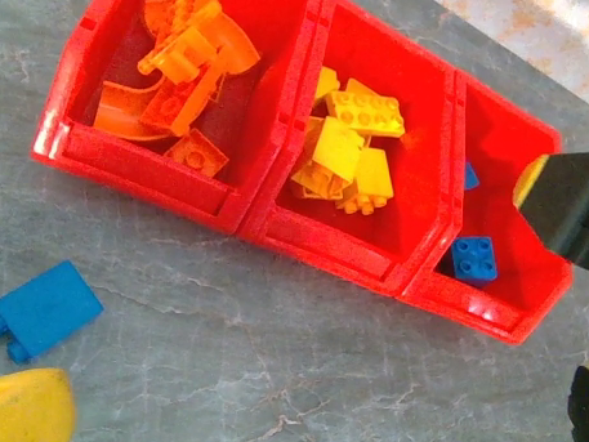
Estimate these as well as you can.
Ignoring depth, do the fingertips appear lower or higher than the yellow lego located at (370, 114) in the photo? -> The fingertips are lower in the photo.
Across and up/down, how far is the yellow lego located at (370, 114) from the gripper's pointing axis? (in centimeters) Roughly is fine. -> The alignment correction needed for the yellow lego located at (370, 114) in the end effector's frame is 4 cm to the right and 4 cm down.
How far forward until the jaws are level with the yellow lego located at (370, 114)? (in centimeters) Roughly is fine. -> The yellow lego located at (370, 114) is 31 cm ahead.
